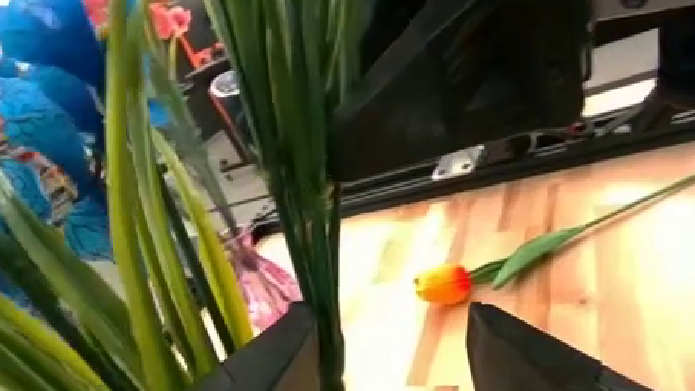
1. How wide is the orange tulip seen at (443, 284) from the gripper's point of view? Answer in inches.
1.3in.
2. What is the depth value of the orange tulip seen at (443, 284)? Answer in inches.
15.7in.
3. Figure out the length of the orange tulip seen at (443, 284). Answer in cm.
4.5cm.
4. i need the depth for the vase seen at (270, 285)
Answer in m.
0.469m.
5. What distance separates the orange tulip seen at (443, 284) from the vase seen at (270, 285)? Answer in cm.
16.6cm.
